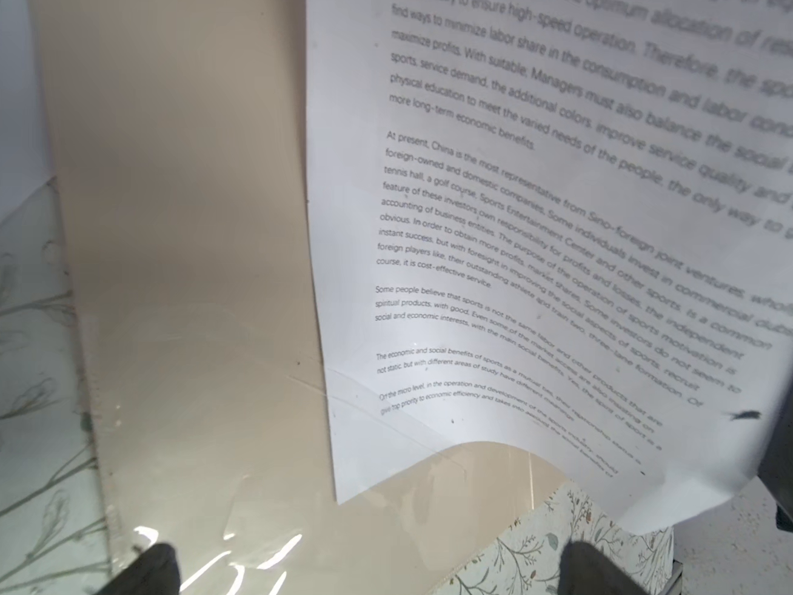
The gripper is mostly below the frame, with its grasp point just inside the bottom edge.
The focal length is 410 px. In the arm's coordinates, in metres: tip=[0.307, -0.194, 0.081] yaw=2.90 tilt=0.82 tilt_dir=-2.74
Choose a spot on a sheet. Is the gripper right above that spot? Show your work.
Sheet: pixel (630, 173)
Where the gripper would land: (236, 478)
Offset right in the picture ≈ 0.076 m
Offset up in the picture ≈ 0.095 m
Picture right, in the arm's axes = (cos(yaw), sin(yaw)) = (cos(2.90), sin(2.90)) = (-0.971, 0.239)
Picture up, in the arm's axes = (-sin(yaw), cos(yaw)) = (-0.239, -0.971)
Move = offset right · picture right + offset up · picture up = 0.076 · (-0.971, 0.239) + 0.095 · (-0.239, -0.971) = (-0.097, -0.074) m
Target = tip + move = (0.307, -0.194) + (-0.097, -0.074) = (0.210, -0.268) m
Length of the move = √((-0.097)² + (-0.074)²) = 0.122 m
Lined up (within 0.02 m)? 0.122 ≥ 0.02, so no
